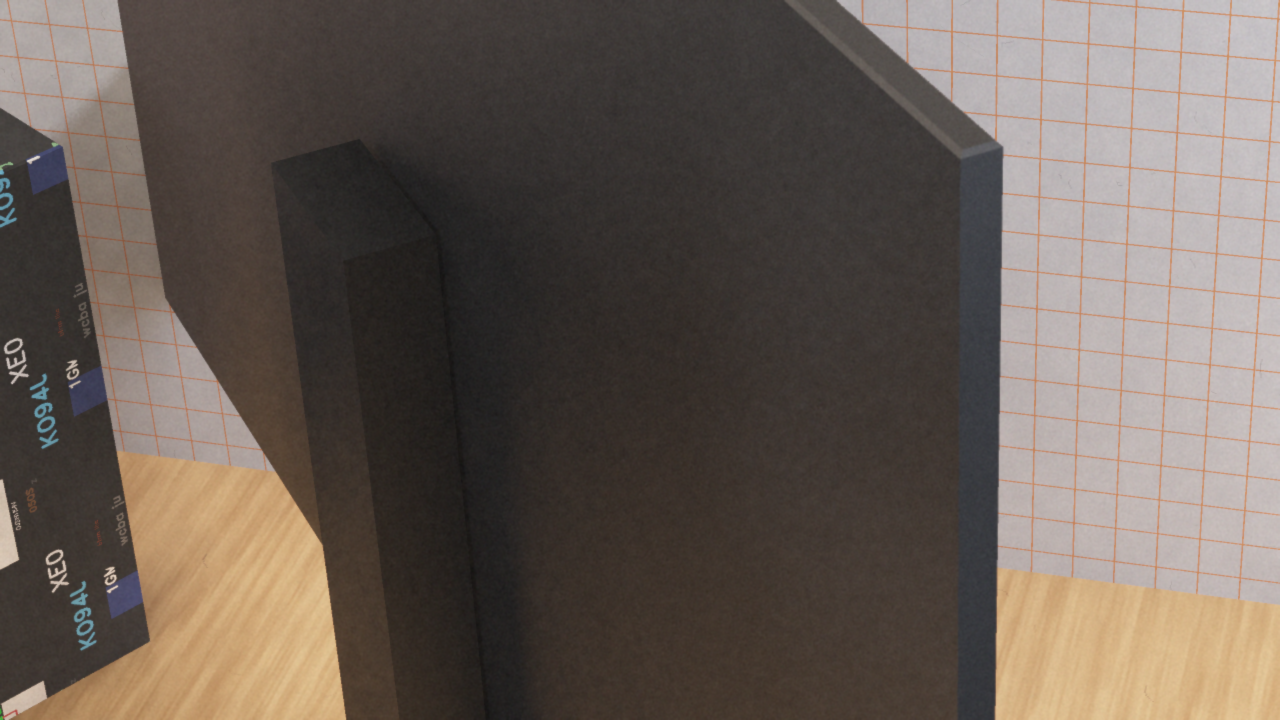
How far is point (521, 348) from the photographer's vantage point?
2.538ft

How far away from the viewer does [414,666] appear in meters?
0.88

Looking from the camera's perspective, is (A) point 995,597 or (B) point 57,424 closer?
(A) point 995,597

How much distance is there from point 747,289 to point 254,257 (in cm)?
41.7

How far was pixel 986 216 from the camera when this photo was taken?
528 mm

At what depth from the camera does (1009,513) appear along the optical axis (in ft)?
3.68

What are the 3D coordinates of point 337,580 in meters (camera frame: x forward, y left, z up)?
(0.910, 0.086, -0.063)

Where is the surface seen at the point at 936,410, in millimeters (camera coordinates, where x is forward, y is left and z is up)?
(556, -51, -9)

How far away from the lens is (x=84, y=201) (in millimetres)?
1161

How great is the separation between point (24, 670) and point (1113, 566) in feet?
1.24

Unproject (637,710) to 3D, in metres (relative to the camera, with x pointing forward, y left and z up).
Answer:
(0.768, 0.001, -0.084)

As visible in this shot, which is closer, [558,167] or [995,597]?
[995,597]

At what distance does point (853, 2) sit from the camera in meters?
1.03

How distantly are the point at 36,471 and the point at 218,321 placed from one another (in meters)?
0.08

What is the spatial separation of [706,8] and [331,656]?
55.3 centimetres

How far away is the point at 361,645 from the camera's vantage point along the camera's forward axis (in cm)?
90.4

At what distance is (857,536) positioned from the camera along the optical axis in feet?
1.99

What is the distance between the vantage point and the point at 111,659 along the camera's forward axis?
1.12m

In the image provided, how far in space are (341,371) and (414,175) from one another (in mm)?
57

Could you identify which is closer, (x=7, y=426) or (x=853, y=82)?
(x=853, y=82)

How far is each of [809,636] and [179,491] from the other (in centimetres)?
59.3

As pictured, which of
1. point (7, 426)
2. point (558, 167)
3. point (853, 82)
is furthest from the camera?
point (7, 426)

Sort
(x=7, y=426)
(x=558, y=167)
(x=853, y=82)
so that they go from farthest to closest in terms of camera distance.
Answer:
(x=7, y=426), (x=558, y=167), (x=853, y=82)
